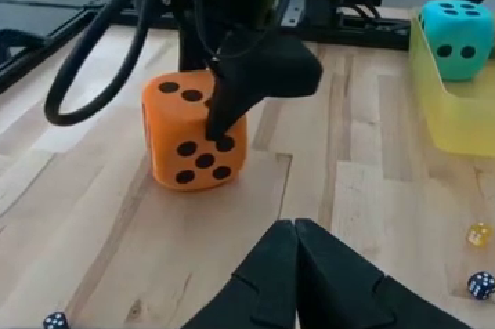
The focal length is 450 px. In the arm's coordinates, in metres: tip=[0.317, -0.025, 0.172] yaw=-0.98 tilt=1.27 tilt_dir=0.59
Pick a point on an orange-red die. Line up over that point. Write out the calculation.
Orange-red die: at (197, 162)
Going straight down, the gripper lands: below the picture
Gap right in the picture ~ -0.058 m
Gap up in the picture ~ 0.223 m
Picture right, in the arm's axes = (cos(yaw), sin(yaw)) = (cos(-0.98), sin(-0.98)) = (0.557, -0.830)
Picture up, in the arm's axes = (-sin(yaw), cos(yaw)) = (0.830, 0.557)
Move = gap right * picture right + gap up * picture up = -0.058 * (0.557, -0.830) + 0.223 * (0.830, 0.557) = (0.153, 0.172) m
New position = tip + move = (0.317, -0.025) + (0.153, 0.172) = (0.470, 0.147) m
Distance to move = sqrt(0.153**2 + 0.172**2) = 0.230 m
Lined up already (within 0.02 m)? 0.230 >= 0.02, so no
